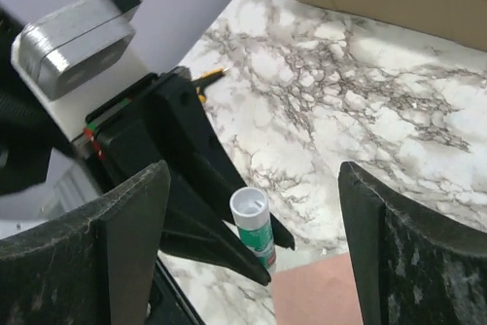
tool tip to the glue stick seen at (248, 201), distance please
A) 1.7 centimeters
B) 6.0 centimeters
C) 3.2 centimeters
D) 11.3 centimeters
B
